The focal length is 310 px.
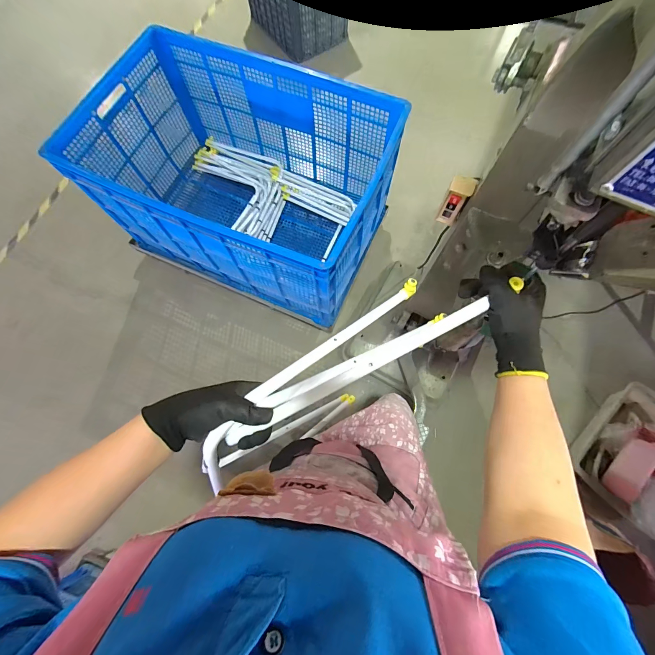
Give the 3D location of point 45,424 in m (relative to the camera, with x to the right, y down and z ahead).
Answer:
(-1.266, 0.435, 1.415)

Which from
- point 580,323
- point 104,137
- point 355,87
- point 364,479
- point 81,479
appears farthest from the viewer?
point 580,323

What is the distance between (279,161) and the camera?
1535 mm

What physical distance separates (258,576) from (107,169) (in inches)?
58.52

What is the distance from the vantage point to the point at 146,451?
347mm

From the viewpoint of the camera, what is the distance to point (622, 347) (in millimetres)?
1419

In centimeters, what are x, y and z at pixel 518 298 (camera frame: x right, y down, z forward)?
(21.9, -3.3, 36.1)

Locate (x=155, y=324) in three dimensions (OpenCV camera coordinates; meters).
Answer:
(-0.807, -0.015, 1.476)

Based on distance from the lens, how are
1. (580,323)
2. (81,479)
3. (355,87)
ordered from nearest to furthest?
(81,479), (355,87), (580,323)

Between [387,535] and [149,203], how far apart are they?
1.155m

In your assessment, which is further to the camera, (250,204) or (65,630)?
(250,204)

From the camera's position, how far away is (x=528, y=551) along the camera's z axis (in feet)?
0.821

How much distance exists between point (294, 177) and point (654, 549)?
2.335 metres

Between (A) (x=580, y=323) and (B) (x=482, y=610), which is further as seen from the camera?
(A) (x=580, y=323)

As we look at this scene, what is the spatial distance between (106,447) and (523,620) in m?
0.385

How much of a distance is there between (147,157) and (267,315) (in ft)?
2.795

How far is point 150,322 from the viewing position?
1484 mm

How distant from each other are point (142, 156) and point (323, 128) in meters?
0.777

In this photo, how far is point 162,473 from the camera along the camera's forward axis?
48.0 cm

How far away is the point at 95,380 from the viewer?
1.487 meters

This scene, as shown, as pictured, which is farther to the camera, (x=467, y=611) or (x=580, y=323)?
(x=580, y=323)

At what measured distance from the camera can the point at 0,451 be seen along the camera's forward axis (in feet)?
4.353

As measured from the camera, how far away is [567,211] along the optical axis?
233 millimetres
